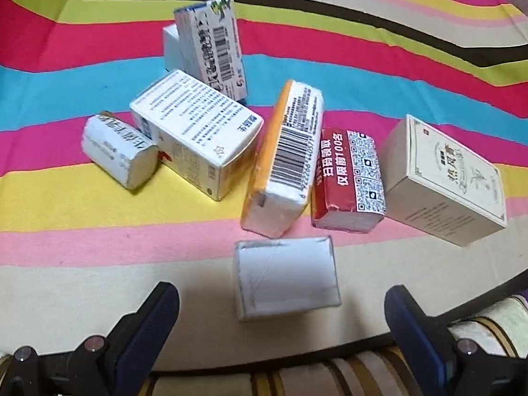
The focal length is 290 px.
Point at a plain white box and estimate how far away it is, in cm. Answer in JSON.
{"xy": [284, 276], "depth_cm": 11.3}
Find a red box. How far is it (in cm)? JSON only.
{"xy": [349, 176], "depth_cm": 15.3}
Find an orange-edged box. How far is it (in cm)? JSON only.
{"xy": [284, 158], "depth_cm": 12.1}
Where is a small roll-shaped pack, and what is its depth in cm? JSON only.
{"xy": [117, 148], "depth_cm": 12.6}
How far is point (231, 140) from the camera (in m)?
0.13
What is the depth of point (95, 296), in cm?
12.2
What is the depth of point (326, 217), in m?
0.15
